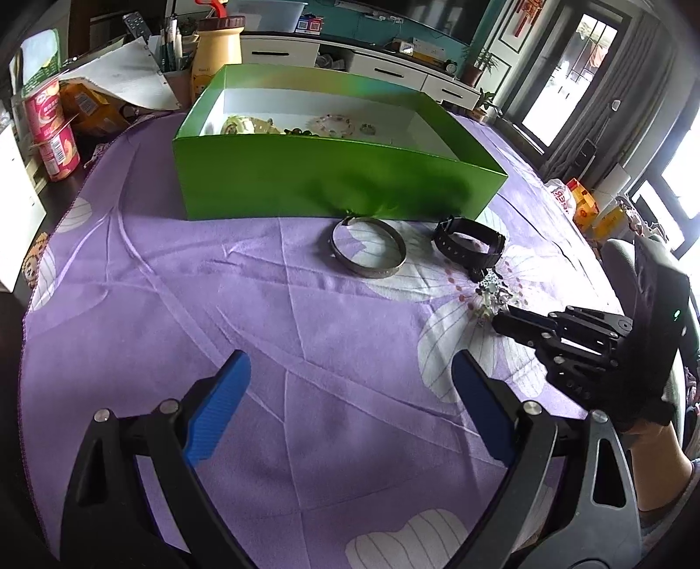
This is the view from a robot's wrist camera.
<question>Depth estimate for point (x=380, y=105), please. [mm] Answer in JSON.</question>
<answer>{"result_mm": 317}</answer>
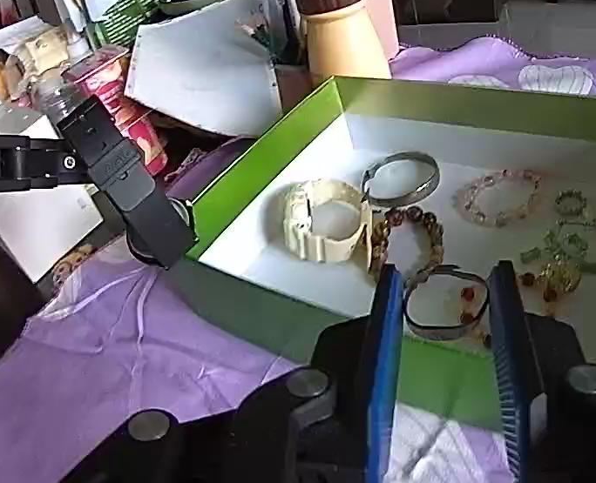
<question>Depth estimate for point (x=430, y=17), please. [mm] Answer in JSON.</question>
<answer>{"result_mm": 1714}</answer>
